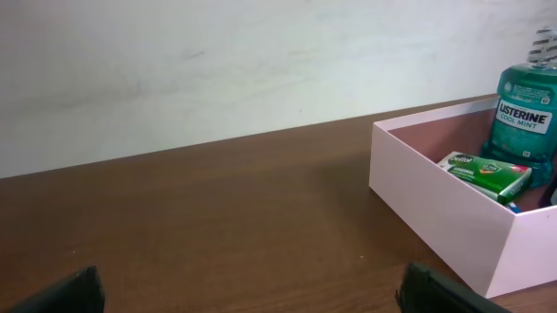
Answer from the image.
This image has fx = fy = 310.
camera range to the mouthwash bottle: 359 mm
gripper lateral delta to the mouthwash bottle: 315 mm to the right
